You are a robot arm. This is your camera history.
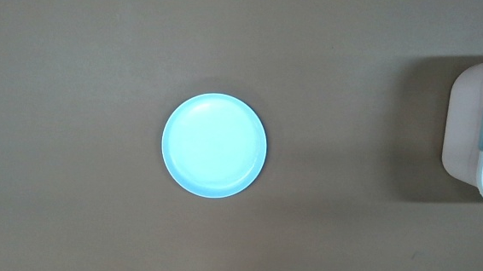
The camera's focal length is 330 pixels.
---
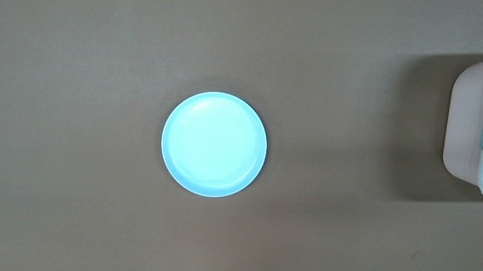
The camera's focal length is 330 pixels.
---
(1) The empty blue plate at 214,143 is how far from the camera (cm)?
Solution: roughly 59.5cm
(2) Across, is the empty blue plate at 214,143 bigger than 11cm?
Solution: yes
